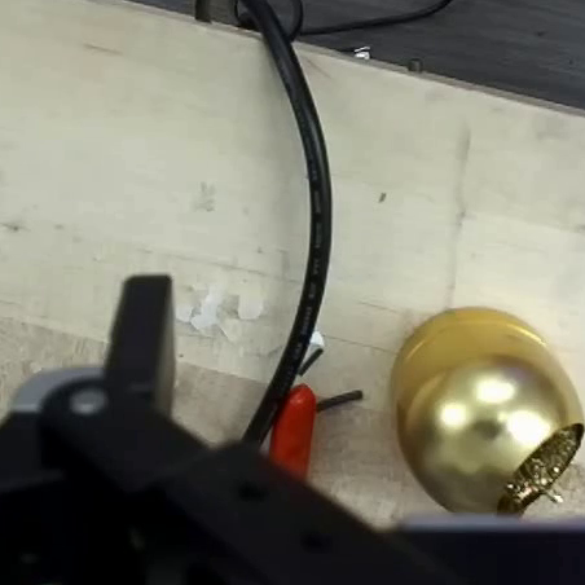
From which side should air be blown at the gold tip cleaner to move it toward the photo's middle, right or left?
right

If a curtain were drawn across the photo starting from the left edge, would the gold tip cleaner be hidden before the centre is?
no

